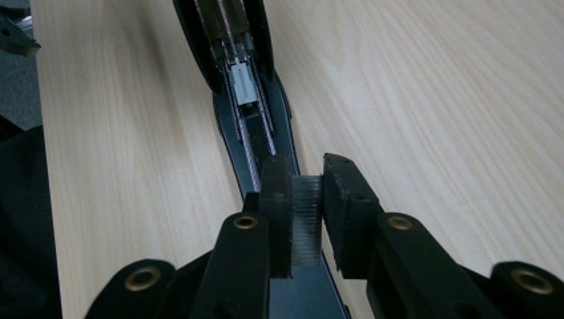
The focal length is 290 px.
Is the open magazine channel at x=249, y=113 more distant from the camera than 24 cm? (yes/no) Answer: no
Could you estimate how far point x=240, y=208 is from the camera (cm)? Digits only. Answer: 19.9
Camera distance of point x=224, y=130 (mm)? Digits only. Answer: 204
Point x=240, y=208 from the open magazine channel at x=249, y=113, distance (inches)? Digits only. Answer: 2.6
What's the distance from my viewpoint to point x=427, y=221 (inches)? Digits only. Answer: 7.4
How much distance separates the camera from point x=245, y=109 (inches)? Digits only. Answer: 7.2
